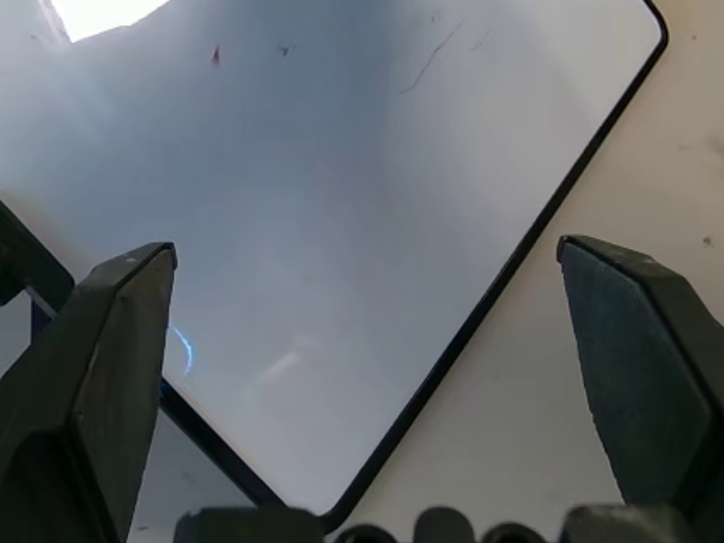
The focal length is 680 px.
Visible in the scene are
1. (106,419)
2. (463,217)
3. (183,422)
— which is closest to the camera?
(106,419)

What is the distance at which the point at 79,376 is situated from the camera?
0.079m

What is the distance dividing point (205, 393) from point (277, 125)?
0.086 metres

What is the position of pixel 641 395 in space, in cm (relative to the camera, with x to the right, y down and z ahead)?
(3.7, 1.6, 9.2)

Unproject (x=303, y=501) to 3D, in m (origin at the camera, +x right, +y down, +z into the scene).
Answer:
(-0.016, 0.063, 0.189)

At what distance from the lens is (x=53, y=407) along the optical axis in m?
0.075

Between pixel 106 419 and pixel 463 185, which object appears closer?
pixel 106 419

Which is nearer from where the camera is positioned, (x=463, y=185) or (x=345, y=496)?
(x=345, y=496)

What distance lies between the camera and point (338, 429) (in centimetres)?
19.9

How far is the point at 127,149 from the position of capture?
7.36 inches

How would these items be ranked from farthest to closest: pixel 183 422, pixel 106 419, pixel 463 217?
1. pixel 463 217
2. pixel 183 422
3. pixel 106 419

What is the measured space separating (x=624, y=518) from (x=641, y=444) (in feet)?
0.102

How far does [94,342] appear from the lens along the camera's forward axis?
3.30 inches

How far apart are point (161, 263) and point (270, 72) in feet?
0.399

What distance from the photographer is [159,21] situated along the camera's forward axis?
200 millimetres

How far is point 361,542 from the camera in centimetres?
6.3

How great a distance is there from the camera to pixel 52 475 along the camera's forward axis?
76 millimetres

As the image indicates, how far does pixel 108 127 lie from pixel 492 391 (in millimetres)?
140

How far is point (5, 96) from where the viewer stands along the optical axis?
0.174 m

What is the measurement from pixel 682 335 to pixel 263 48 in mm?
168

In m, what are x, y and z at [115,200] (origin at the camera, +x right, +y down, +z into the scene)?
(-0.068, -0.020, 0.182)

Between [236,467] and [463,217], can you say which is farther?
[463,217]

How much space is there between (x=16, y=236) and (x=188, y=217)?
4.6 centimetres
